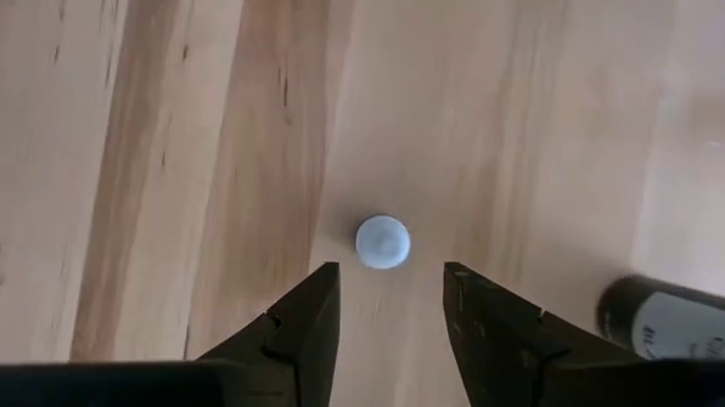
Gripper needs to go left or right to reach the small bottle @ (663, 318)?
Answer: right
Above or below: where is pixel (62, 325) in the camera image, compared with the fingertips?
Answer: below
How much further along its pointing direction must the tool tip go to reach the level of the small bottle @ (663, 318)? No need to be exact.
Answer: approximately 2 cm
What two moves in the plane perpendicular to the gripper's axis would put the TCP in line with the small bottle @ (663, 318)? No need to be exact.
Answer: 10 cm right, 3 cm down
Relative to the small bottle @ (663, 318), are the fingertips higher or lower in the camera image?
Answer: higher
